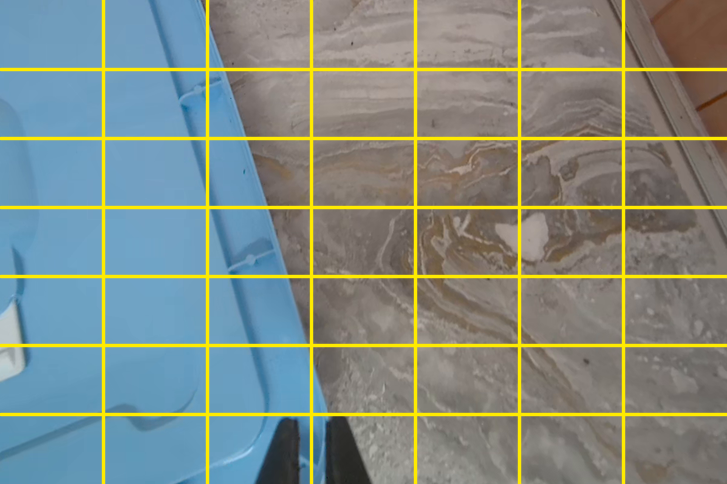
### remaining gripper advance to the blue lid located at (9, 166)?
4.4 in.

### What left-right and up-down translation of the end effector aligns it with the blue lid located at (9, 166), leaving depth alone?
The move is 5.3 in to the left and 0.8 in up.

